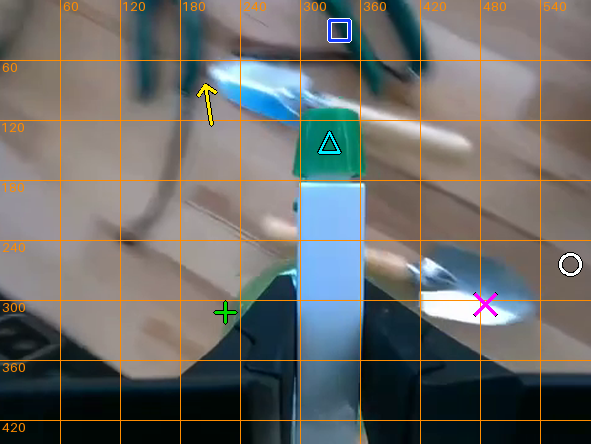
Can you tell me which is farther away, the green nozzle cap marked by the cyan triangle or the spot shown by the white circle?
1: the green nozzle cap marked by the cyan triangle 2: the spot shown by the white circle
2: the spot shown by the white circle
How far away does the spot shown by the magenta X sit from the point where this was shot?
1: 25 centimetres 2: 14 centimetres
1: 25 centimetres
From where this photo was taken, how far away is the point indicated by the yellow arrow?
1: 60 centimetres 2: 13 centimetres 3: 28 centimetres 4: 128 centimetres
3: 28 centimetres
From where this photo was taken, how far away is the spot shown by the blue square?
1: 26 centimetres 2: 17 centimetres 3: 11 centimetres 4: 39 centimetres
1: 26 centimetres
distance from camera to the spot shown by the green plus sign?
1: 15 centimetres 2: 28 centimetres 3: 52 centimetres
2: 28 centimetres
